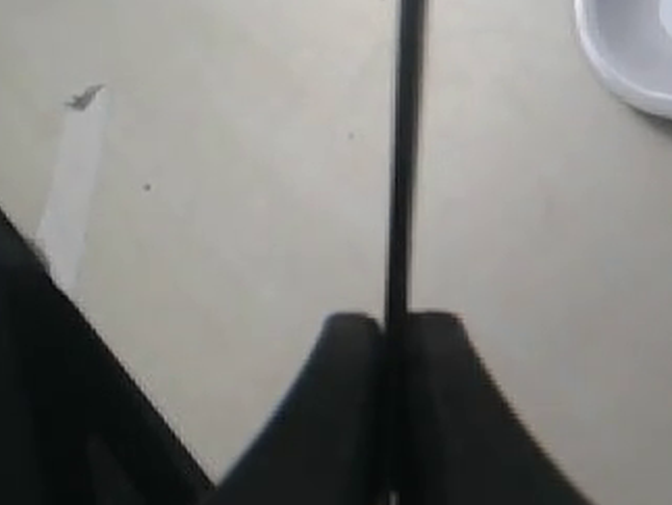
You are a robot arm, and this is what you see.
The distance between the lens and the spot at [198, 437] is 29.5 centimetres.
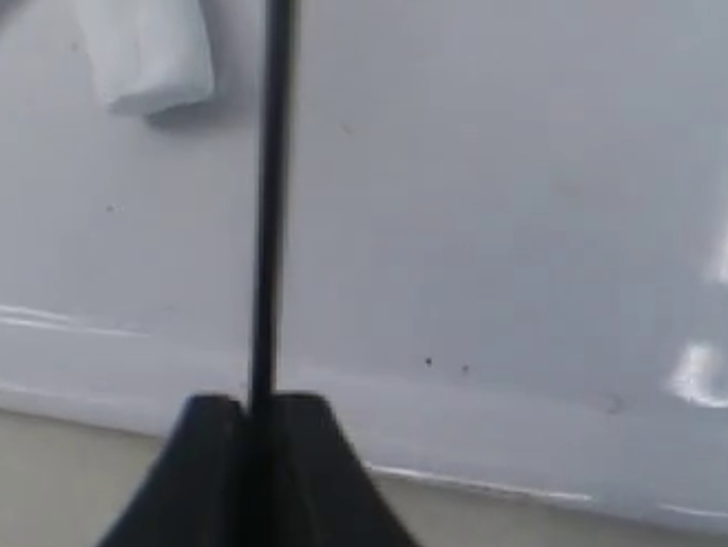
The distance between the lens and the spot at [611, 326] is 20.8 centimetres.
